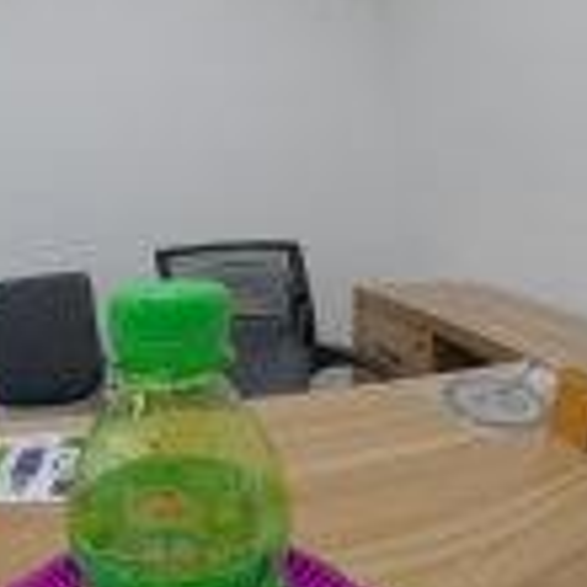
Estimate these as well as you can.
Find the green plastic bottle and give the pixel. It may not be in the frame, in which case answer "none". column 184, row 557
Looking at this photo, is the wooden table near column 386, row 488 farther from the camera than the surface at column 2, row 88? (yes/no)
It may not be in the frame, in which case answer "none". no
